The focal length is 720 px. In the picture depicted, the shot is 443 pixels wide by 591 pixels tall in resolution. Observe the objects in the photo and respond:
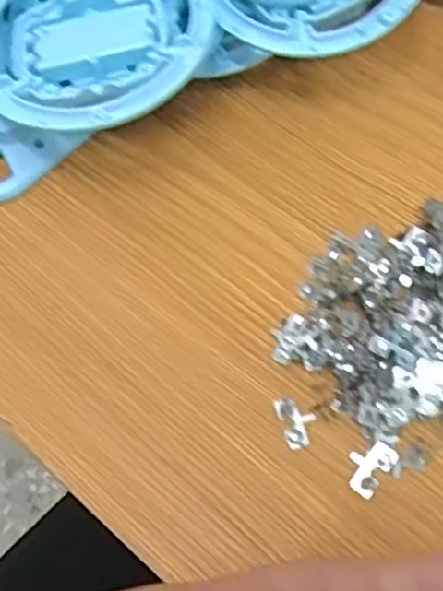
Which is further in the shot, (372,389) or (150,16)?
(150,16)

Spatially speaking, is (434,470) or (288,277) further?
(288,277)

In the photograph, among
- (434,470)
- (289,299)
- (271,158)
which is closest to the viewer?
(434,470)

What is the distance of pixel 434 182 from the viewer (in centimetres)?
34.0

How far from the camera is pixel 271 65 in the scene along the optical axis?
36.5 centimetres

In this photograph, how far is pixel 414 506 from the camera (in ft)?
0.894

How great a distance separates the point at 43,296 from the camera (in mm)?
316

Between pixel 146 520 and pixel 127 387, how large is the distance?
5.5 cm

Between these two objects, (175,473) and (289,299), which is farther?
(289,299)

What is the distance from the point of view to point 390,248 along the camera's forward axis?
315 millimetres

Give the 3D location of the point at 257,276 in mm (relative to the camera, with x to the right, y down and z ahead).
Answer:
(16, -8, 316)

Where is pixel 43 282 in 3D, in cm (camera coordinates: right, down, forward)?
(-7.9, -0.6, 31.9)

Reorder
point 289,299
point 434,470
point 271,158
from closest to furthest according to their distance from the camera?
point 434,470 < point 289,299 < point 271,158

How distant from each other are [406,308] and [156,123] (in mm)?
149

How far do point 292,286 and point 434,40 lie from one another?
15.3 cm

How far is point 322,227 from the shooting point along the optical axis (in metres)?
0.328

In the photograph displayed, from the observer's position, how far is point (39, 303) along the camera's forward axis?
31.5 cm

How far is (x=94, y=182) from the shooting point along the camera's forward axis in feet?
1.124

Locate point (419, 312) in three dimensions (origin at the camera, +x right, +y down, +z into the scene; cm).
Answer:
(8.1, 0.7, 29.9)

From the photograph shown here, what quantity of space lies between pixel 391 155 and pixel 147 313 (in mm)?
137

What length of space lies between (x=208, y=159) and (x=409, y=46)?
0.117m

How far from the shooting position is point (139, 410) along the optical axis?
0.291m
